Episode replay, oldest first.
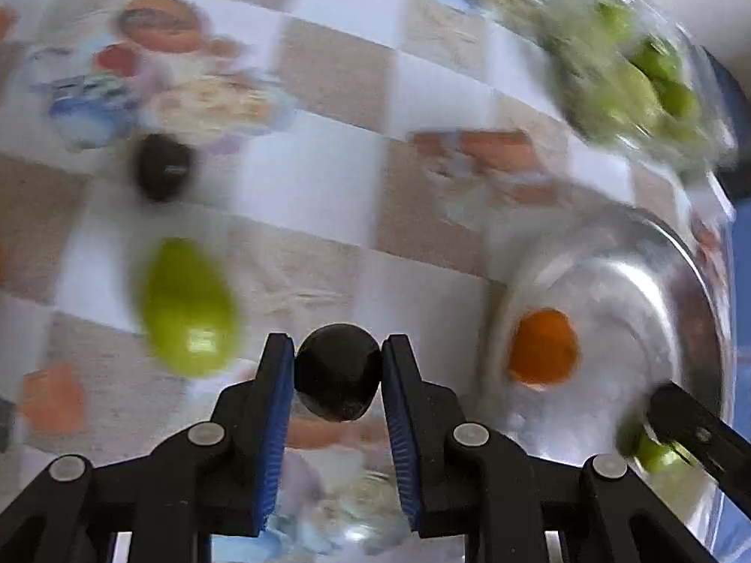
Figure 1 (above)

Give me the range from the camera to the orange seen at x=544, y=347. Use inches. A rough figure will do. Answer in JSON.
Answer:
{"result_in": 8}
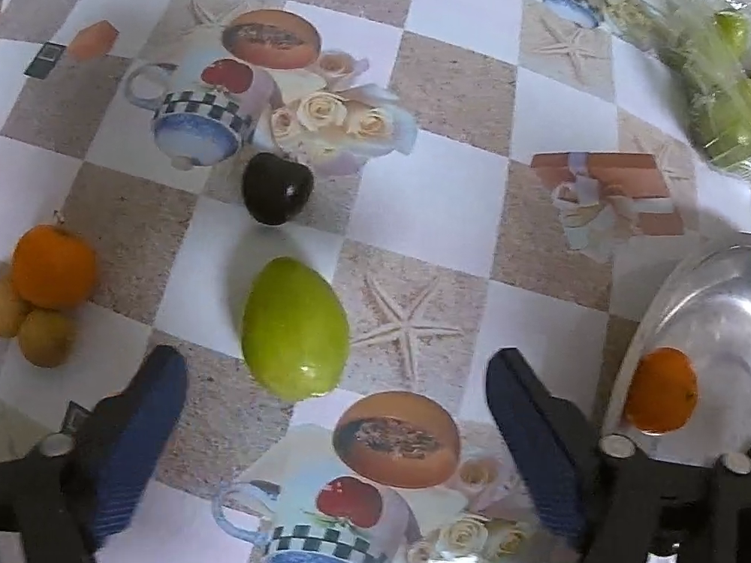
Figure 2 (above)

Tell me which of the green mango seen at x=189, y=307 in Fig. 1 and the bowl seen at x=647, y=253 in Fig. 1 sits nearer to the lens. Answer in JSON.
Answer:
{"result": "green mango"}
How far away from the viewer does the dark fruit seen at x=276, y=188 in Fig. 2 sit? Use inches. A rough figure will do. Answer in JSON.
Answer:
{"result_in": 7}
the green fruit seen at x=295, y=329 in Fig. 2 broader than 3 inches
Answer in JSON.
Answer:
{"result": false}
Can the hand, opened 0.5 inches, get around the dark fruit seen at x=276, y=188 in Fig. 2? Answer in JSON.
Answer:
{"result": false}
